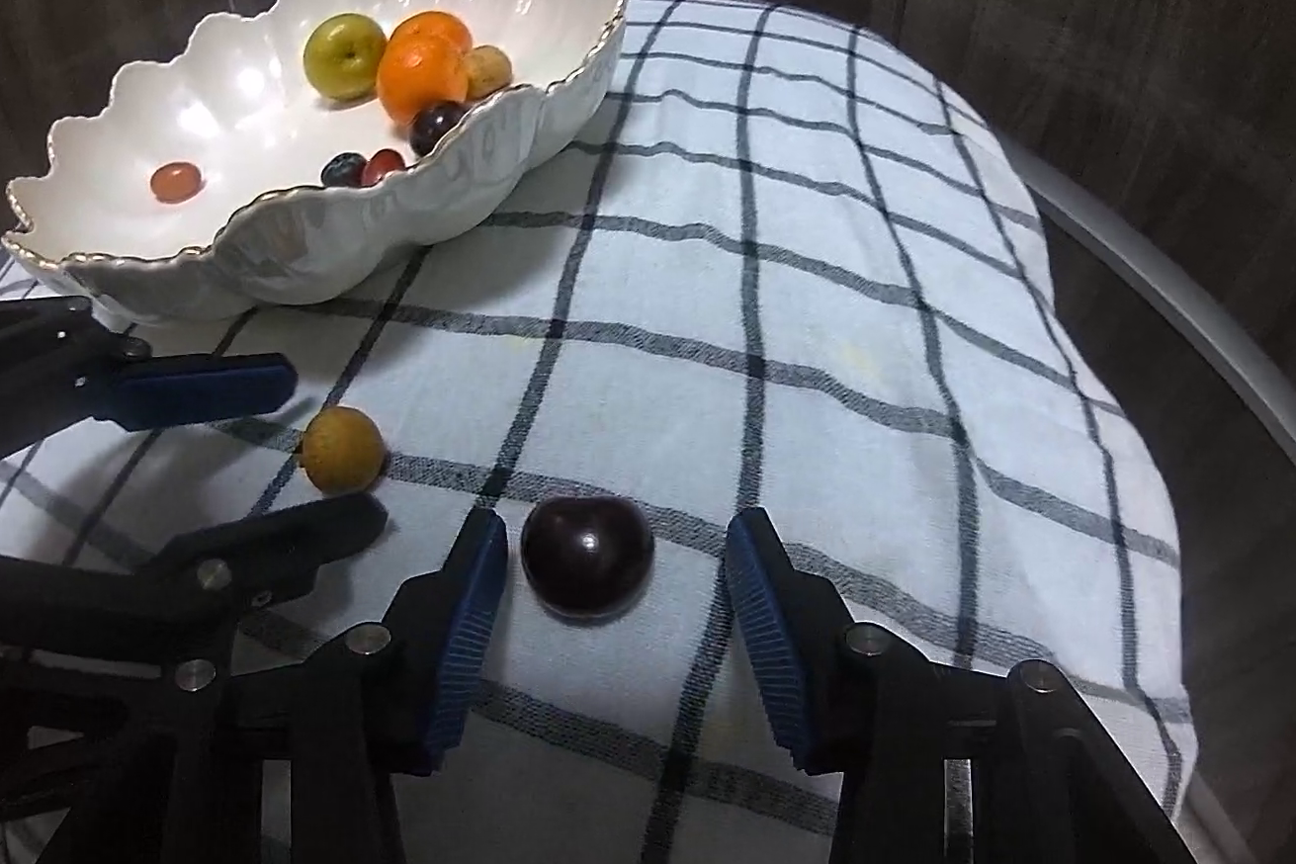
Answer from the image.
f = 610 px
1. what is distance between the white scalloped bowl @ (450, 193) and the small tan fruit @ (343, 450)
That's roughly 2.9 inches.
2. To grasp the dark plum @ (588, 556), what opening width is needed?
1.1 inches, roughly.
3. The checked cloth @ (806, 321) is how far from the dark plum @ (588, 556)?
approx 4.0 inches
